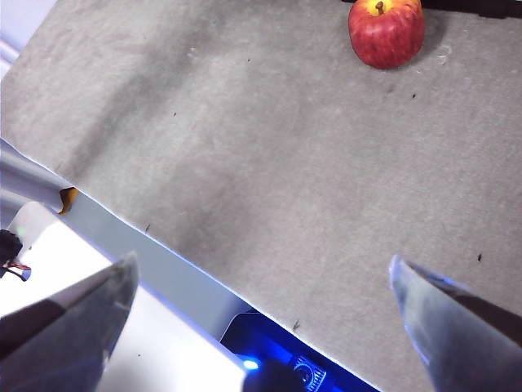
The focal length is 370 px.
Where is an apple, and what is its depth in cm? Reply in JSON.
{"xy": [385, 28], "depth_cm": 33.3}
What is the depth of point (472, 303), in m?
0.080
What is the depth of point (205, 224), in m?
0.410
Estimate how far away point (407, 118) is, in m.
0.357
